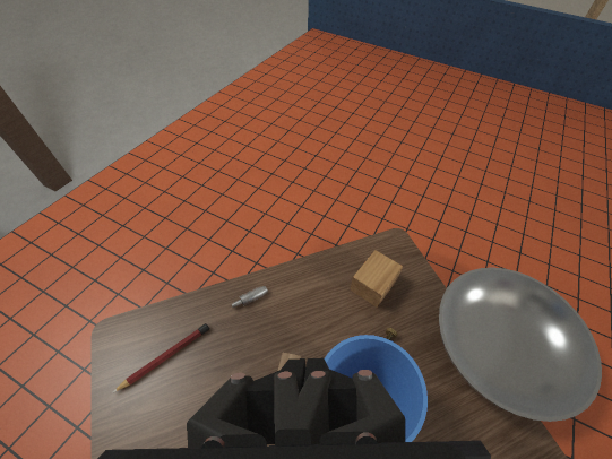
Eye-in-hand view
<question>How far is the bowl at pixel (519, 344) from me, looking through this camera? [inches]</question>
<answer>Roughly 12.2 inches from the viewpoint.</answer>
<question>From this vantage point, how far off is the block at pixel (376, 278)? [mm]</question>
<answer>332 millimetres from the camera.</answer>
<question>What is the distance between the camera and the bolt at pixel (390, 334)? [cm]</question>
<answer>It's about 31.5 centimetres away.</answer>
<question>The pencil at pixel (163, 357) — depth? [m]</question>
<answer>Roughly 0.305 metres from the viewpoint.</answer>
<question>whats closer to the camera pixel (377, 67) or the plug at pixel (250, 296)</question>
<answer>The plug at pixel (250, 296) sits closer.</answer>
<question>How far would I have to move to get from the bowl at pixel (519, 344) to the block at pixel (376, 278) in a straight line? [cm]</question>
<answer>Around 15.9 centimetres, point to point.</answer>
